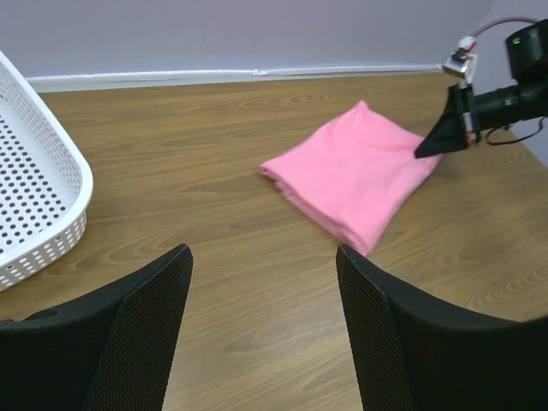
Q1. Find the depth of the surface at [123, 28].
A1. 20.9 inches.

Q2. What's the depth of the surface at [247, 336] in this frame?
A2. 15.0 inches.

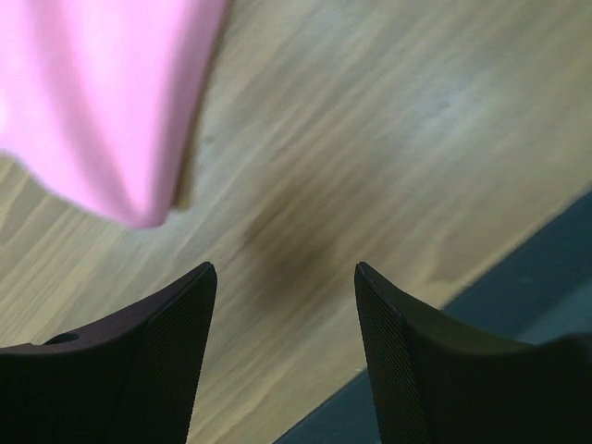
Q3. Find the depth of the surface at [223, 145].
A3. 6.5 inches.

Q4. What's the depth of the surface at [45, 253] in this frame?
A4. 7.1 inches.

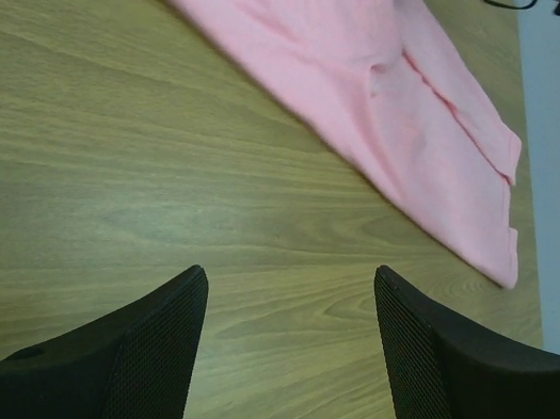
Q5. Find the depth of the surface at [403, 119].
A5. 16.8 inches.

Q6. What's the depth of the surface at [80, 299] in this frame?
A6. 8.0 inches.

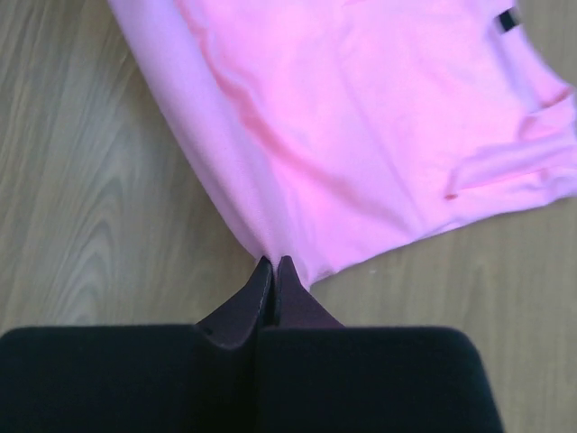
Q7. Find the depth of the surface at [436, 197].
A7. 10.9 inches.

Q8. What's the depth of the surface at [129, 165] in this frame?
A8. 9.3 inches.

